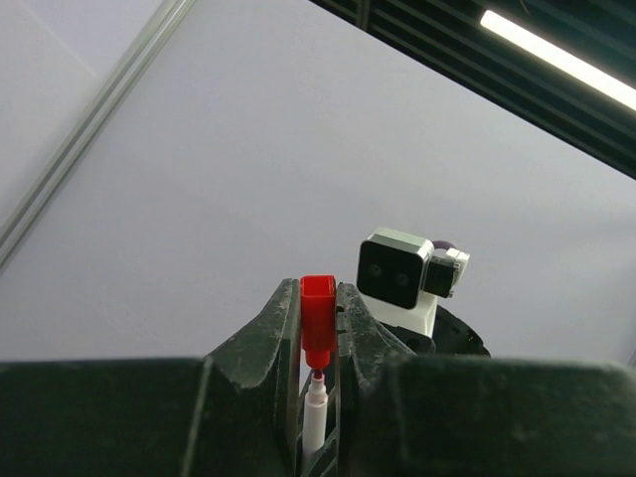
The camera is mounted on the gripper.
Query: Does the camera see the spot at (475,121) from a shorter distance than the red cap at (318,318)? Reply YES or NO.
Result: NO
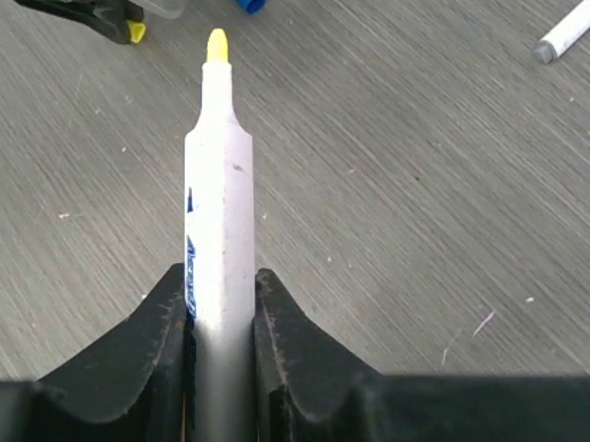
Query: Does the camera see the spot at (202,279) from a shorter distance than the spot at (161,439)? Reply YES or NO.
Result: NO
